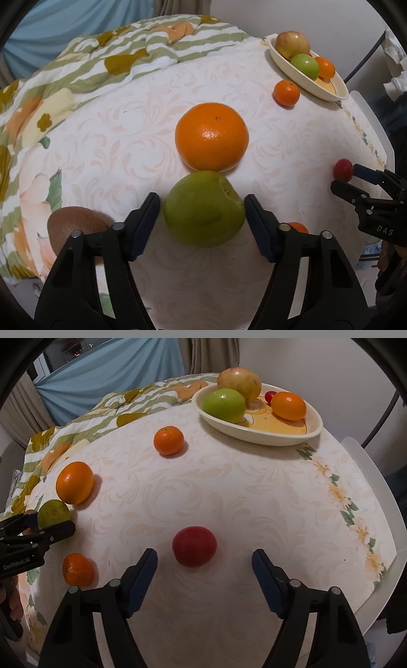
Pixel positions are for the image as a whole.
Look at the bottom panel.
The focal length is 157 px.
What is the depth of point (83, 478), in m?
0.14
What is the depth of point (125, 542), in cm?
13.6
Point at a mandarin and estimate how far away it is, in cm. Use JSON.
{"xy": [168, 440], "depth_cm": 15.9}
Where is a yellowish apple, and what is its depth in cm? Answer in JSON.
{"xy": [240, 382], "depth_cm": 16.5}
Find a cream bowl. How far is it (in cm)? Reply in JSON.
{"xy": [269, 436], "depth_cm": 13.7}
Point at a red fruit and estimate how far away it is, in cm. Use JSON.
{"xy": [195, 546], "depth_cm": 10.6}
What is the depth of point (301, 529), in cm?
12.6
